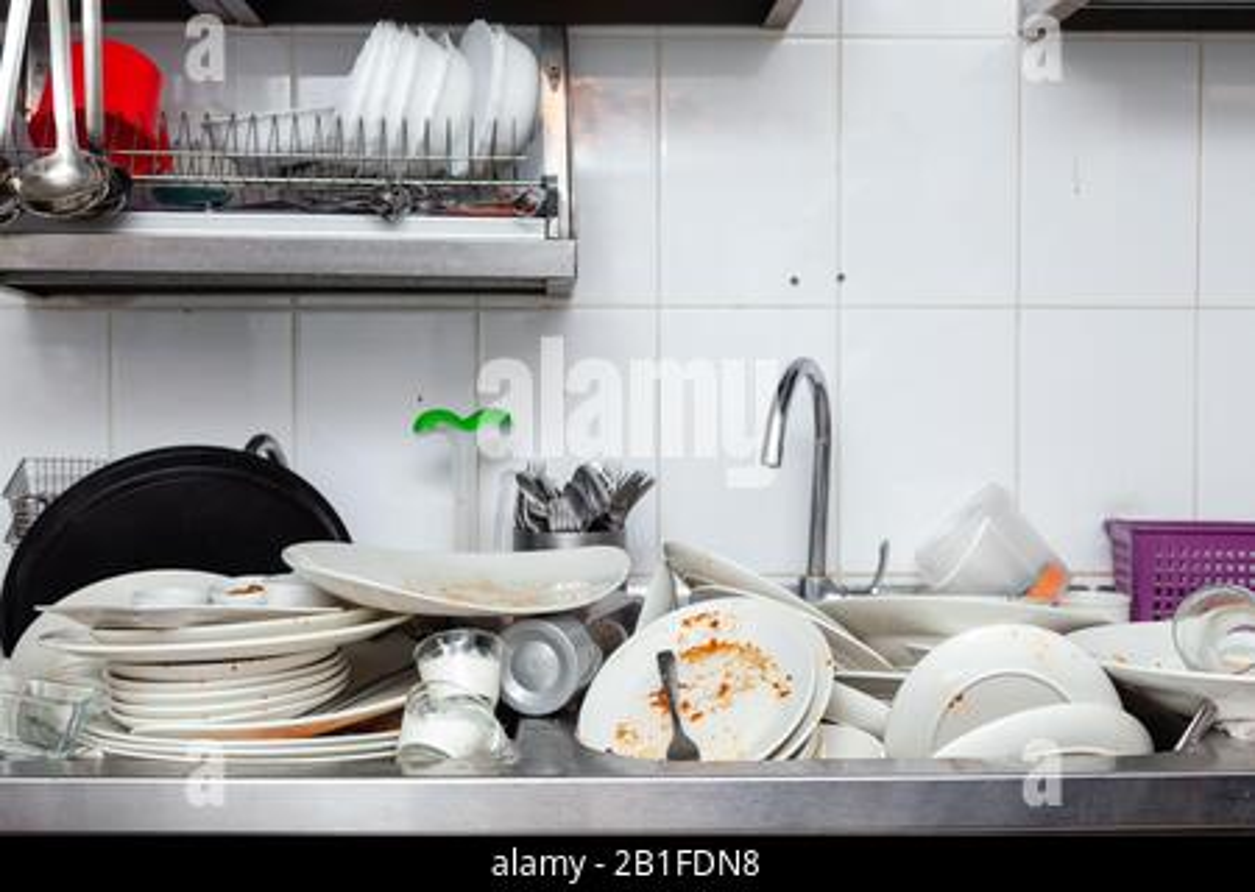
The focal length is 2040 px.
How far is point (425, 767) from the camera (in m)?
1.522
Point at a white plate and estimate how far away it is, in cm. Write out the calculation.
Pixel: (221, 645)
Opposite edges: (46, 645), (405, 620)
Size in the image = √((405 - 46)² + (645 - 620)²) = 360 px
Actual size ≈ 27.5 cm
Distance from the camera = focal length · actual size / size in the image = 2040 · 27.5 / 360 = 155.8 cm
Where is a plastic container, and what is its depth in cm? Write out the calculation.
Pixel: (985, 550)
Opposite edges: (916, 561), (1041, 539)
Size in the image = √((1041 - 916)² + (561 - 539)²) = 127 px
Actual size ≈ 13.5 cm
Distance from the camera = focal length · actual size / size in the image = 2040 · 13.5 / 127 = 216.9 cm
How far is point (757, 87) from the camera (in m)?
2.247
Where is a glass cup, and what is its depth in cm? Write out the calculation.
Pixel: (450, 728)
Opposite edges: (402, 723), (508, 740)
Size in the image = √((508 - 402)² + (740 - 723)²) = 107 px
Actual size ≈ 8.2 cm
Distance from the camera = focal length · actual size / size in the image = 2040 · 8.2 / 107 = 156.3 cm
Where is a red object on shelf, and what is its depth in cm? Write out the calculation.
Pixel: (121, 110)
Opposite edges: (48, 79), (171, 157)
Size in the image = √((171 - 48)² + (157 - 79)²) = 146 px
Actual size ≈ 14.6 cm
Distance from the camera = focal length · actual size / size in the image = 2040 · 14.6 / 146 = 204.0 cm
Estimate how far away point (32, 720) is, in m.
1.575
